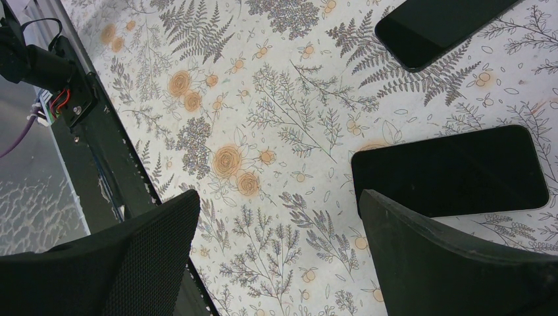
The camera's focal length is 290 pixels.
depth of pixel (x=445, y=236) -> It's 85 millimeters away.
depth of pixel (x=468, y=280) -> It's 65 millimeters away.
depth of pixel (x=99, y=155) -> It's 440 millimeters away.
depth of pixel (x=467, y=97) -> It's 259 millimeters away.
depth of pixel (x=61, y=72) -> It's 475 millimeters away.
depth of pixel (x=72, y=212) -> It's 439 millimeters away.
